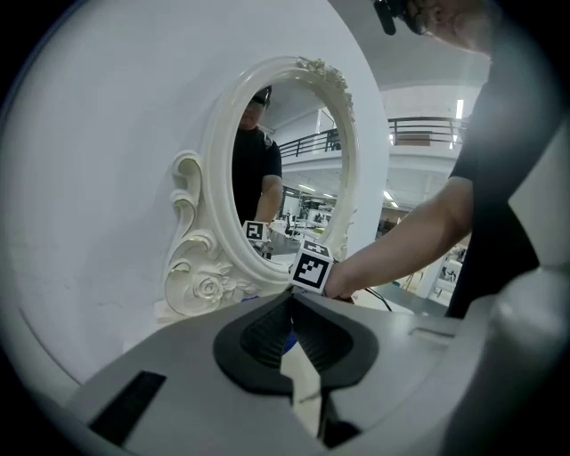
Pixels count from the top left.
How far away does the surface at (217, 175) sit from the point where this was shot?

19.8 cm

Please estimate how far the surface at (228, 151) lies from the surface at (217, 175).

4.5 cm

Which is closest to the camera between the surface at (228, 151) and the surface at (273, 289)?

the surface at (228, 151)

